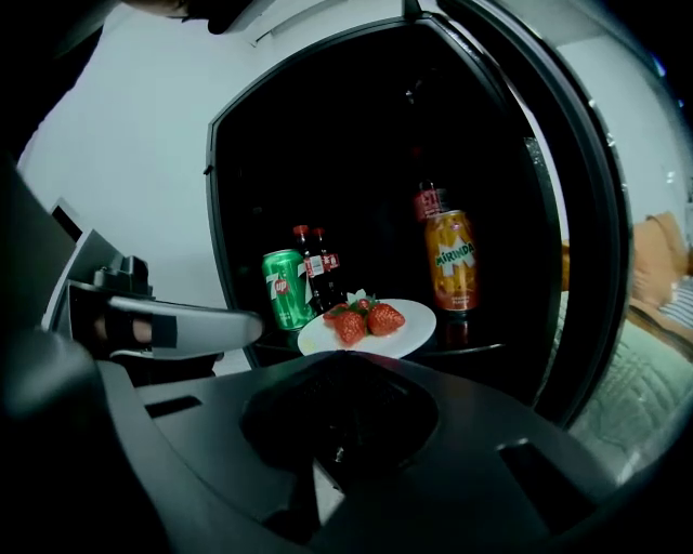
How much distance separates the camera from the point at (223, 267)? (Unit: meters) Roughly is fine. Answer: approx. 0.19 m
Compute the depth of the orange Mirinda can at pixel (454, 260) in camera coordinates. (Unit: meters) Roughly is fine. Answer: approx. 0.16 m
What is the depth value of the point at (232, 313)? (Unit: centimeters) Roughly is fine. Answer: approx. 9 cm
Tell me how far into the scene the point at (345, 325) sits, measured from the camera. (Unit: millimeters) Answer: approx. 144 mm
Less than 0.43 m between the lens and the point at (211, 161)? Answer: yes
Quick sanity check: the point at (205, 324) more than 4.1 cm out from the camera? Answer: yes
